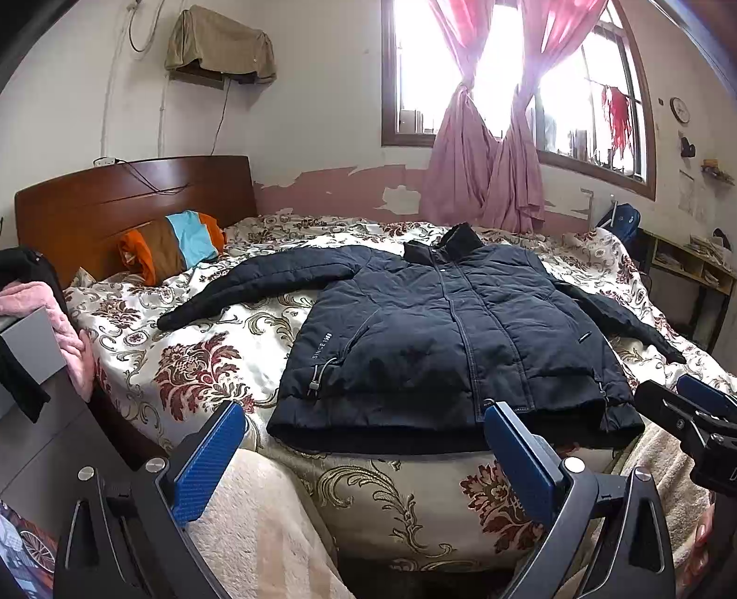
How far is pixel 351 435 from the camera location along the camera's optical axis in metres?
0.259

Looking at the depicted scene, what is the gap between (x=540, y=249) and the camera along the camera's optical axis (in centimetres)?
111.3

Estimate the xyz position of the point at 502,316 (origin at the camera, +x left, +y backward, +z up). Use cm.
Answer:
(-19.1, -38.2, -2.2)

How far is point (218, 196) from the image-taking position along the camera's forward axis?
1391mm

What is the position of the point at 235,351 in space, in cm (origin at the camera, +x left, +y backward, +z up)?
(20.4, -40.4, -7.6)

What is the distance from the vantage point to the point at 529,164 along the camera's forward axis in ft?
4.071

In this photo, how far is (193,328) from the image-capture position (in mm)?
442

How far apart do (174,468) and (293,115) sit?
1.941 metres

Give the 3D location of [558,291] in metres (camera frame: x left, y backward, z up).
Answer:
(-0.408, -0.526, 0.026)

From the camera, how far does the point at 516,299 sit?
0.437m

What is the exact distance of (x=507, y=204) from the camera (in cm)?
134.3

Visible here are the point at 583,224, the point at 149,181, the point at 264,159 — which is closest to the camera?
the point at 149,181

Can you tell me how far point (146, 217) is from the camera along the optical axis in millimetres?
943

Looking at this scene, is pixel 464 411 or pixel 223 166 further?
pixel 223 166

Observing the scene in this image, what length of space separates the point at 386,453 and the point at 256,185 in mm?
1907

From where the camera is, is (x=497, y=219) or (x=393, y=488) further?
(x=497, y=219)

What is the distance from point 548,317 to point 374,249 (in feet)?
1.768

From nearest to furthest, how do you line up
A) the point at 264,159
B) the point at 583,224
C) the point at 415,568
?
the point at 415,568
the point at 583,224
the point at 264,159

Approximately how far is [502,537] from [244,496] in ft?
0.905

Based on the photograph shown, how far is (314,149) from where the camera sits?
5.173 feet

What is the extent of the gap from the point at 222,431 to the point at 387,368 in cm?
22.1

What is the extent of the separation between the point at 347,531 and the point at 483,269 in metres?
0.599
